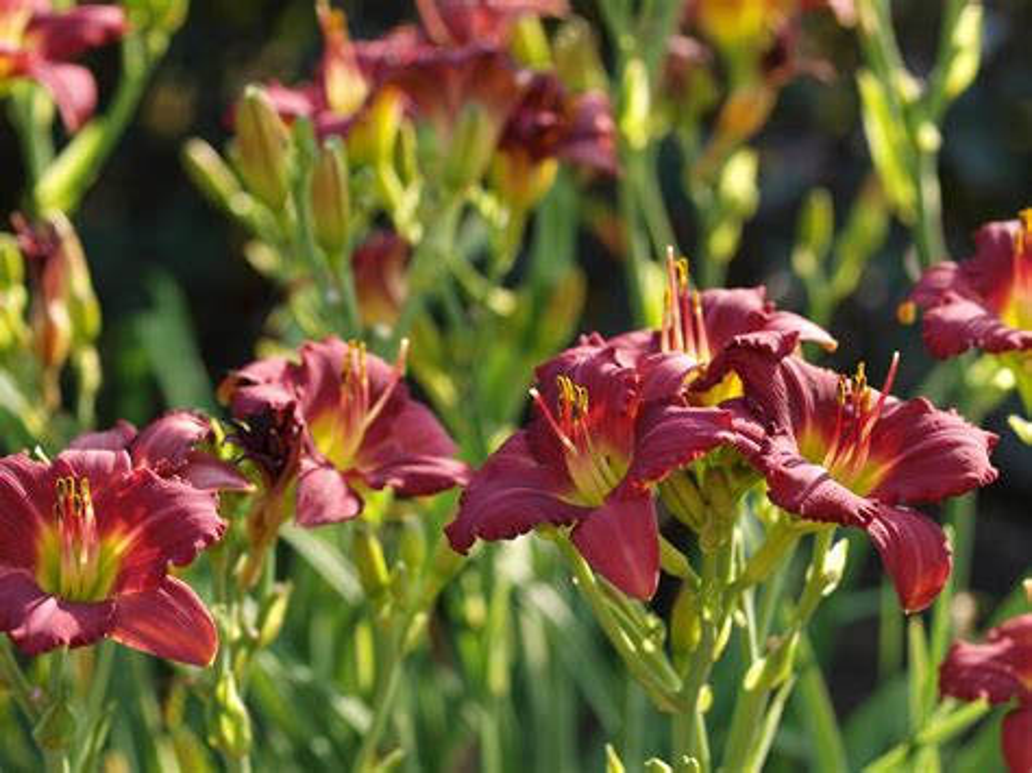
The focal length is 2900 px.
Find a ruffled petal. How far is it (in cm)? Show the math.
Location: (512, 497)
Edge pixels: (445, 532), (562, 471)
Size in pixels = √((562 − 445)² + (532 − 471)²) = 132 px
True size ≈ 4.9 cm
Distance from the camera = focal length × true size / size in pixels = 2900 × 4.9 / 132 = 107.7 cm
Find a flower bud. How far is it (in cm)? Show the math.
Location: (262, 149)
Edge pixels: (251, 88), (273, 207)
Size in pixels = √((273 − 251)² + (207 − 88)²) = 121 px
True size ≈ 5.4 cm
Distance from the camera = focal length × true size / size in pixels = 2900 × 5.4 / 121 = 129.4 cm
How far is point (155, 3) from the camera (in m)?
1.47
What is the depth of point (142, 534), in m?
1.07
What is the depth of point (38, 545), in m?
1.08
